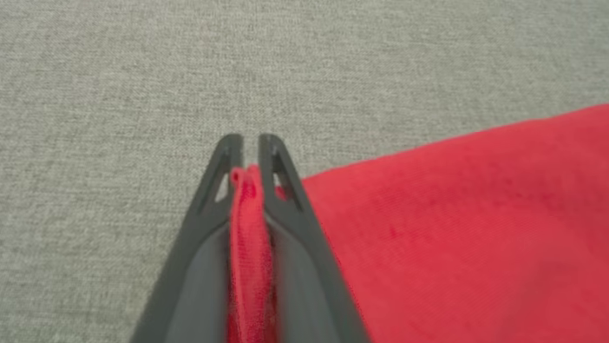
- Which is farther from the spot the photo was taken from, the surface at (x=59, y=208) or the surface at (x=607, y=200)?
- The surface at (x=607, y=200) is the more distant one.
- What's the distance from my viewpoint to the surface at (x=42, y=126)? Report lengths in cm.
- The camera is 12.8 cm from the surface at (x=42, y=126).
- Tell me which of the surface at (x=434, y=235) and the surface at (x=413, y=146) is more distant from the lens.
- The surface at (x=413, y=146) is more distant.
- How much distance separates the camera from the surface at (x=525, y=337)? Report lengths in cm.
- 11.7 cm or so.
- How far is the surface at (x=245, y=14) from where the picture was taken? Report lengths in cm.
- Depth: 17.7 cm.
